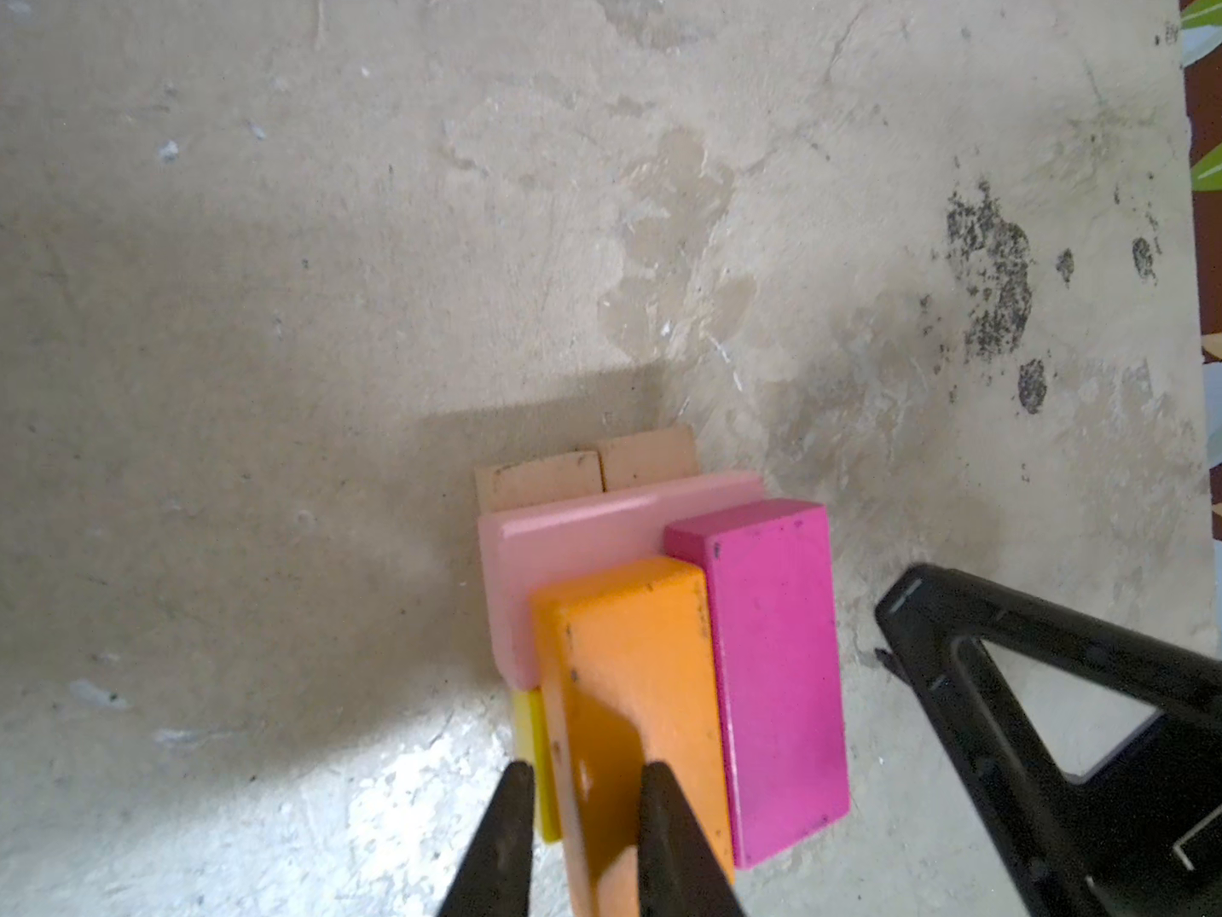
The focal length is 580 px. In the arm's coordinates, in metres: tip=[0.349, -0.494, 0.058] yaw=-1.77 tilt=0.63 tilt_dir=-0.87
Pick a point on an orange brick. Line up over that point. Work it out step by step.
Orange brick: at (627, 661)
Going straight down, the gripper lands at: (579, 806)
Offset right in the picture ≈ 0.007 m
Offset up in the picture ≈ 0.022 m
Picture right, in the arm's axes = (cos(yaw), sin(yaw)) = (cos(-1.77), sin(-1.77)) = (-0.198, -0.980)
Picture up, in the arm's axes = (-sin(yaw), cos(yaw)) = (0.980, -0.198)
Move = offset right · picture right + offset up · picture up = 0.007 · (-0.198, -0.980) + 0.022 · (0.980, -0.198) = (0.020, -0.011) m
Target = tip + move = (0.349, -0.494) + (0.020, -0.011) = (0.369, -0.505) m
Length of the move = √(0.020² + (-0.011)²) = 0.023 m
Lined up before moving (within 0.02 m)? 0.023 ≥ 0.02, so no
